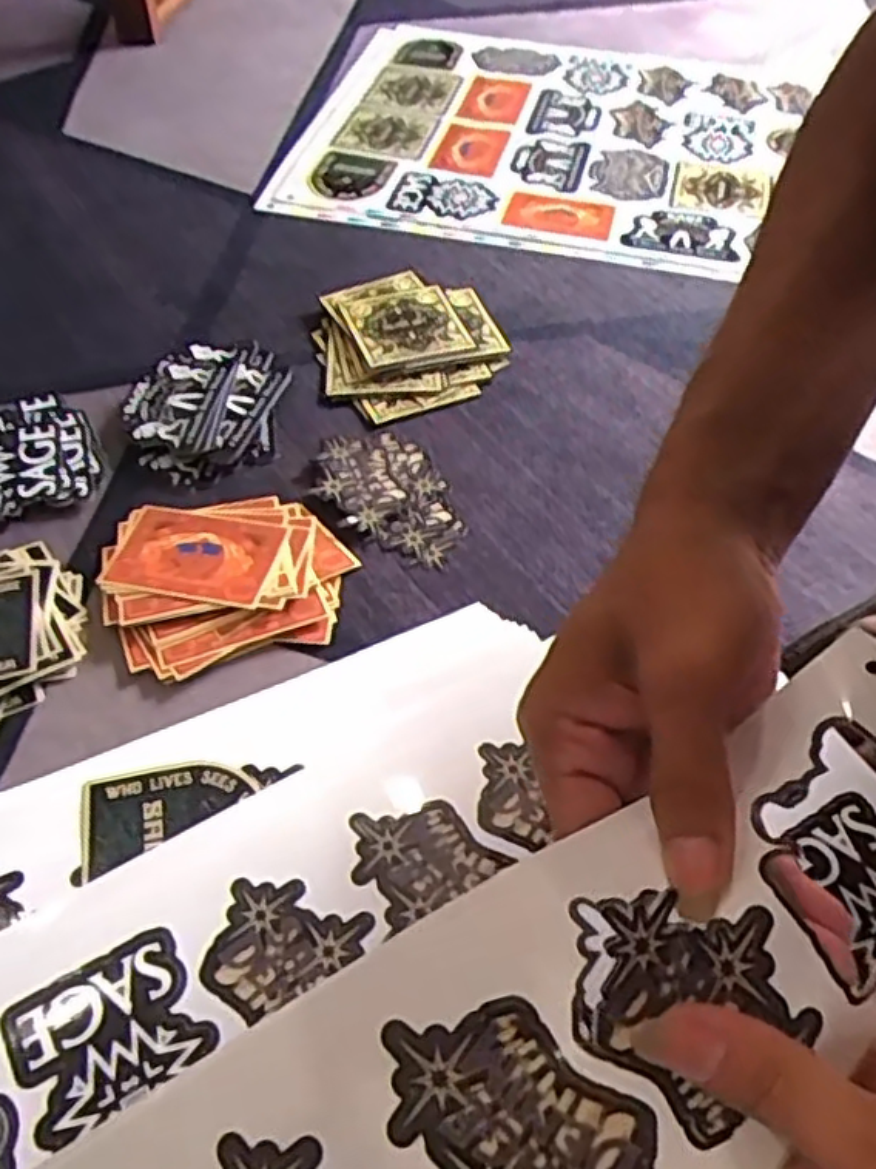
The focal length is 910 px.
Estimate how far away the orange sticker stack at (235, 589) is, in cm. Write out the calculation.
Edges: (99, 566), (359, 566)
Physical span ≈ 12.5 cm
Span in pixels = 359 - 99 = 260 px
Distance from the camera = focal length · physical span / span in pixels = 910 · 12.5 / 260 = 43.8 cm
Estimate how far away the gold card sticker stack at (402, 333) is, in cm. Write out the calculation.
Edges: (323, 394), (507, 340)
Physical span ≈ 11.7 cm
Span in pixels = √((507 - 323)² + (394 - 340)²) = 192 px
Distance from the camera = focal length · physical span / span in pixels = 910 · 11.7 / 192 = 55.5 cm
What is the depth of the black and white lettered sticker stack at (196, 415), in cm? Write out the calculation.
Edges: (122, 404), (279, 404)
Physical span ≈ 8.8 cm
Span in pixels = 279 - 122 = 157 px
Distance from the camera = focal length · physical span / span in pixels = 910 · 8.8 / 157 = 51.0 cm
